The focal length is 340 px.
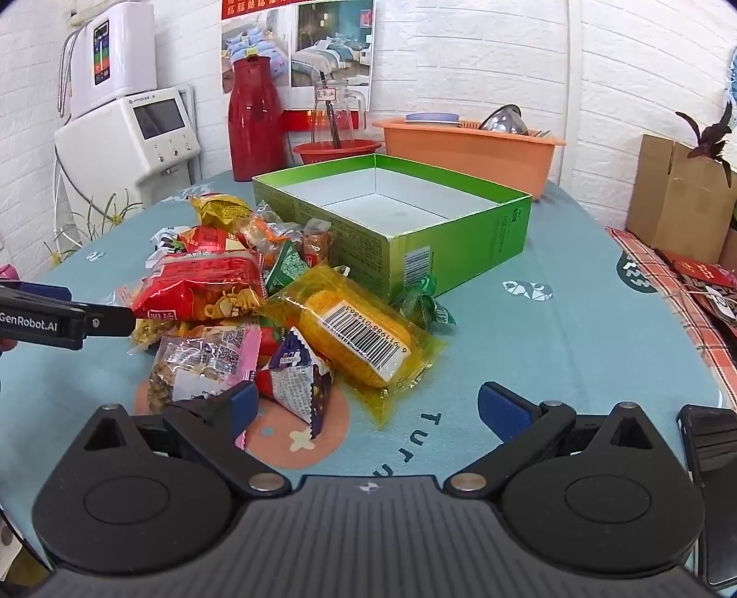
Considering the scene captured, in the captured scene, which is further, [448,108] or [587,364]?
[448,108]

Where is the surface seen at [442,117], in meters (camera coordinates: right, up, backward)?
(0.128, 0.329, -0.548)

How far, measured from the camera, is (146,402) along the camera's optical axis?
19.2 centimetres

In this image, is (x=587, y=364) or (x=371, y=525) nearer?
(x=371, y=525)

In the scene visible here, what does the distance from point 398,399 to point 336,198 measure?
37.8cm

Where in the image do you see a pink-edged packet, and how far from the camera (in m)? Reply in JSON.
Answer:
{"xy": [203, 364], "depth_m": 0.171}

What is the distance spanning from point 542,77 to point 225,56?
76.0 cm

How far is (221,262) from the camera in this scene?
9.60 inches

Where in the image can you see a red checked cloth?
(668, 276)

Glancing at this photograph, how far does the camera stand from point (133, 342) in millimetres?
229

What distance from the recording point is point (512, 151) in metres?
0.46

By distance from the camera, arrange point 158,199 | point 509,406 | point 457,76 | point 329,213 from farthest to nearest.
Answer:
point 158,199
point 457,76
point 329,213
point 509,406

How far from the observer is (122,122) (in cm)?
56.6

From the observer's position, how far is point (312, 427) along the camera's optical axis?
0.571 feet

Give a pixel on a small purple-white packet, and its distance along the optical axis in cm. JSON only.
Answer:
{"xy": [300, 382], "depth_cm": 17.9}

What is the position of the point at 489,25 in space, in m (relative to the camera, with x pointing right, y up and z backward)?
(0.254, 0.592, -0.529)

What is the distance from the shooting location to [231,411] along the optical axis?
0.10m

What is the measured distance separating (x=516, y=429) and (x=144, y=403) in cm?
22.6

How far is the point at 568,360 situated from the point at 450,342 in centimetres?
9.1

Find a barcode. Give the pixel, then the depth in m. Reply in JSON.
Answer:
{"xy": [359, 331], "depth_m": 0.193}

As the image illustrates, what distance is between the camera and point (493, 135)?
0.44 meters
